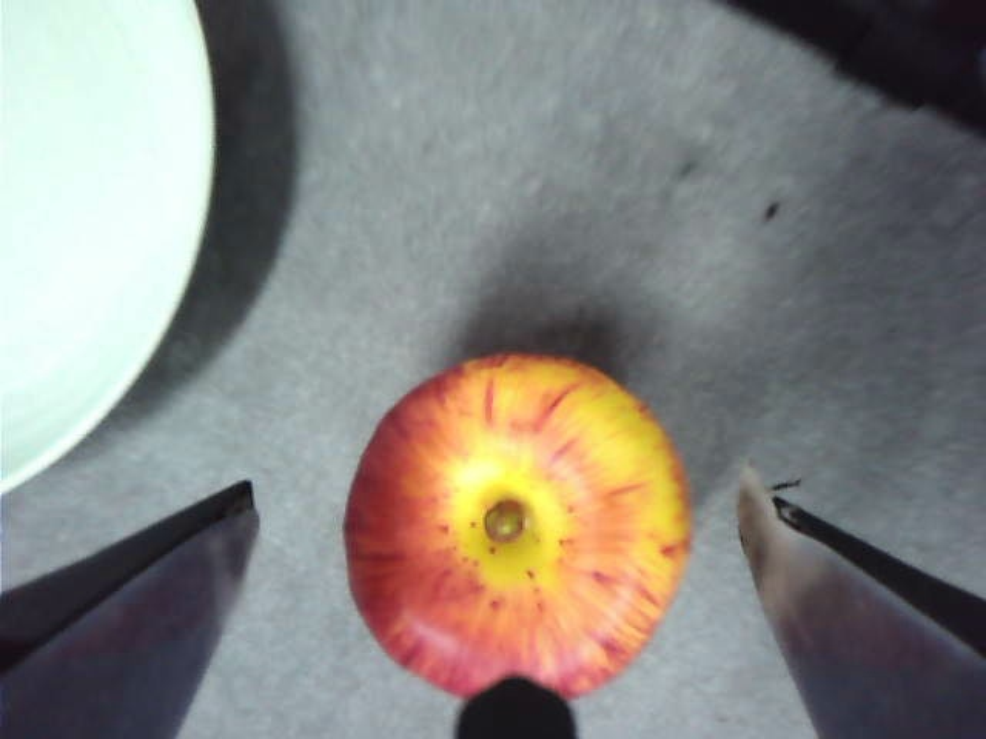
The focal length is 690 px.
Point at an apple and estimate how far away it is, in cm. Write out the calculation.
Location: (518, 519)
Opposite edges: (345, 525), (689, 525)
Size in the image = 689 - 345 = 344 px
True size ≈ 6.6 cm
Distance = focal length * true size / size in the image = 690 * 6.6 / 344 = 13.2 cm
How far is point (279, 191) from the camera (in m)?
0.19
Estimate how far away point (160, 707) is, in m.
0.10
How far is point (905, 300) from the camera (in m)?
0.18
